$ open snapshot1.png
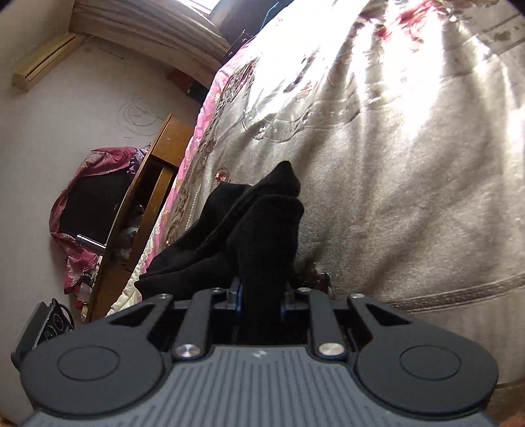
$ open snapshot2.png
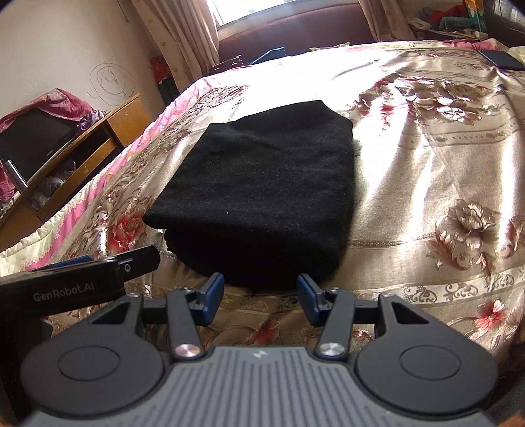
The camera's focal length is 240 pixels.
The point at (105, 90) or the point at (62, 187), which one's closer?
the point at (62, 187)
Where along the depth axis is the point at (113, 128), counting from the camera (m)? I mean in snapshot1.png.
roughly 1.67 meters
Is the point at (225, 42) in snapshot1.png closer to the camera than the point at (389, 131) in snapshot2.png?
no
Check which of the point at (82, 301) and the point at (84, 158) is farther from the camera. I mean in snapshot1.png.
the point at (84, 158)
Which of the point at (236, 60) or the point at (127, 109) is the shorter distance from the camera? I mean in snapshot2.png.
the point at (127, 109)
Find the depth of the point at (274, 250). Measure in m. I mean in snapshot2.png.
roughly 0.19 meters
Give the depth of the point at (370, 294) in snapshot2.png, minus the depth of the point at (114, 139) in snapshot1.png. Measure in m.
-1.49 meters
